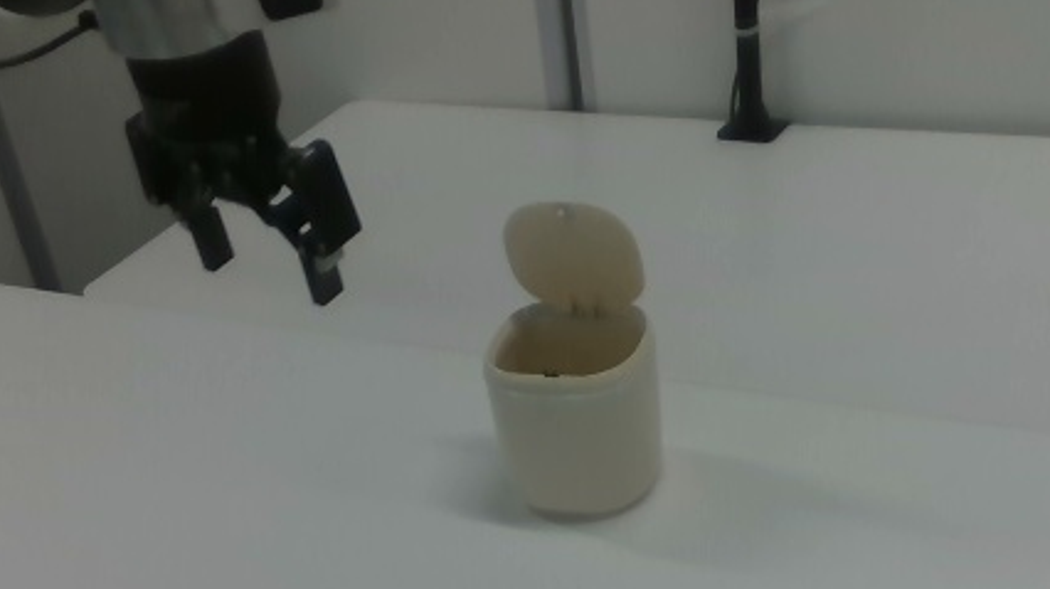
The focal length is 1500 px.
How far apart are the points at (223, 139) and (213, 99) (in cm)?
2.3
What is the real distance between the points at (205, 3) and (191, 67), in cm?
4.1
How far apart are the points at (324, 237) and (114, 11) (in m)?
0.160
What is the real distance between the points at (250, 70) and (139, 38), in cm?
6.2
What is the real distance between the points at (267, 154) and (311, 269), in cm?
7.4
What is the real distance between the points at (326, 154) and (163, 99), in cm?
9.0
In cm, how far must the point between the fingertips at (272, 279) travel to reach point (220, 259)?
4.3
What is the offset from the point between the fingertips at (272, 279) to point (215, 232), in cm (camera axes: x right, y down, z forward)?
-3.7, -3.0, 1.0
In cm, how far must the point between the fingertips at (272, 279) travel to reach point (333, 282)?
5.6
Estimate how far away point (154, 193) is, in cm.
90.4
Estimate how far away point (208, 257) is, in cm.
92.3
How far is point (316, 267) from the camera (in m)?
0.864
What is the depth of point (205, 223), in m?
0.913
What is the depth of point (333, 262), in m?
0.868
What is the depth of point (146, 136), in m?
0.874
